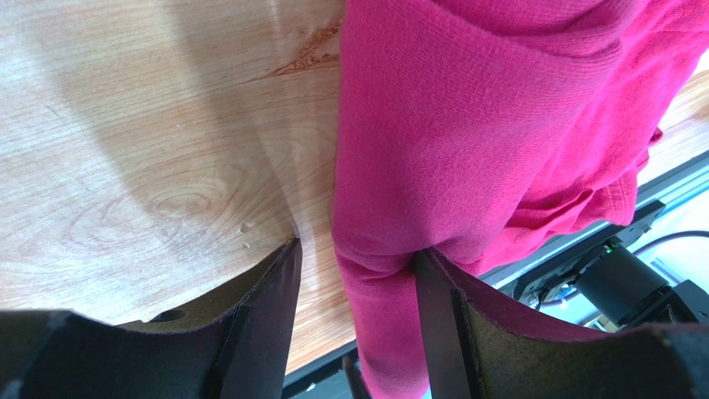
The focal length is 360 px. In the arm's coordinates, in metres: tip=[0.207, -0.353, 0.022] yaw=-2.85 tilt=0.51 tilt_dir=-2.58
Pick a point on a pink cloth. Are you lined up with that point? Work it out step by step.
Pink cloth: at (508, 93)
Spot straight below the gripper: (357, 248)
Error right in the picture ~ 0.032 m
Error up in the picture ~ 0.072 m
Picture right, in the arm's axes = (cos(yaw), sin(yaw)) = (cos(-2.85), sin(-2.85)) = (-0.958, -0.287)
Picture up, in the arm's axes = (-sin(yaw), cos(yaw)) = (0.287, -0.958)
Move = error right * picture right + error up * picture up = 0.032 * (-0.958, -0.287) + 0.072 * (0.287, -0.958) = (-0.010, -0.078) m
New position = tip + move = (0.207, -0.353) + (-0.010, -0.078) = (0.197, -0.431) m
Distance to move = sqrt((-0.010)**2 + (-0.078)**2) = 0.079 m
Lined up (within 0.02 m)? 0.079 >= 0.02, so no
